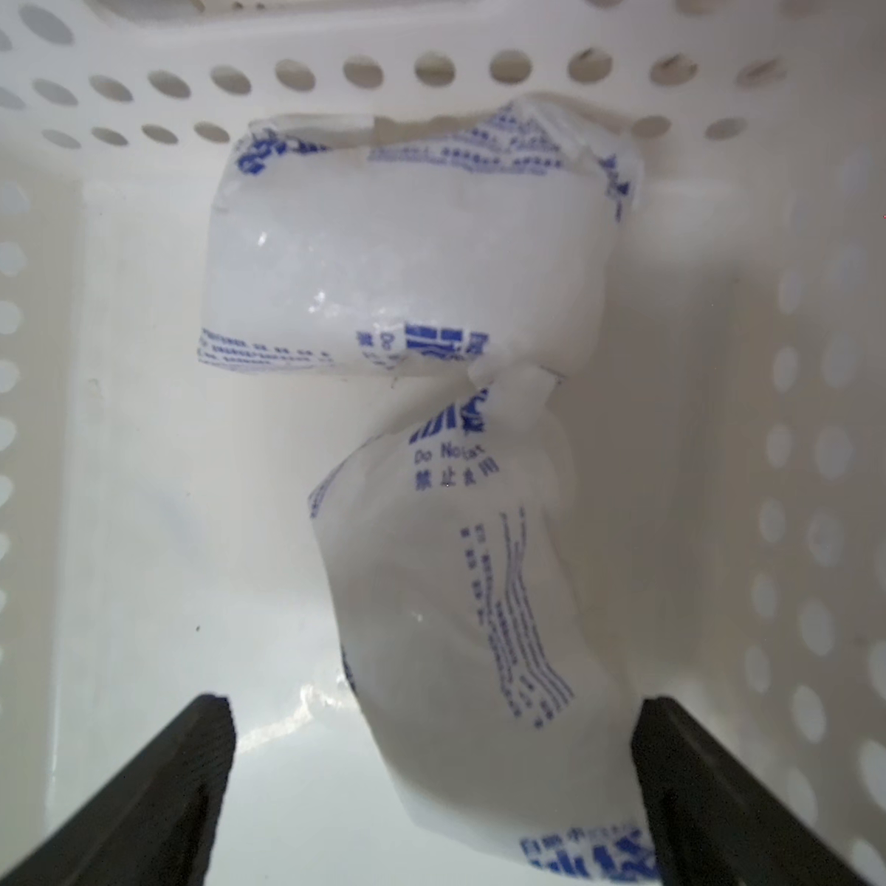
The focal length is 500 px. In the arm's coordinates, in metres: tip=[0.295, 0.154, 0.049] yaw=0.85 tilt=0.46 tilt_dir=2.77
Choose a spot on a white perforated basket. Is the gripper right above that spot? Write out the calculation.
White perforated basket: at (17, 551)
Going straight down, the gripper lands at: (426, 723)
Offset right in the image: about -0.122 m
Offset up in the image: about 0.019 m
Image right, in the arm's axes = (cos(yaw), sin(yaw)) = (cos(0.85), sin(0.85)) = (0.660, 0.751)
Image up, in the arm's axes = (-sin(yaw), cos(yaw)) = (-0.751, 0.660)
Move = offset right * image right + offset up * image up = -0.122 * (0.660, 0.751) + 0.019 * (-0.751, 0.660) = (-0.095, -0.079) m
Goal = tip + move = (0.295, 0.154) + (-0.095, -0.079) = (0.200, 0.075) m
Distance to move = sqrt((-0.095)^2 + (-0.079)^2) = 0.124 m
Lined up (within 0.02 m)? 0.124 >= 0.02, so no
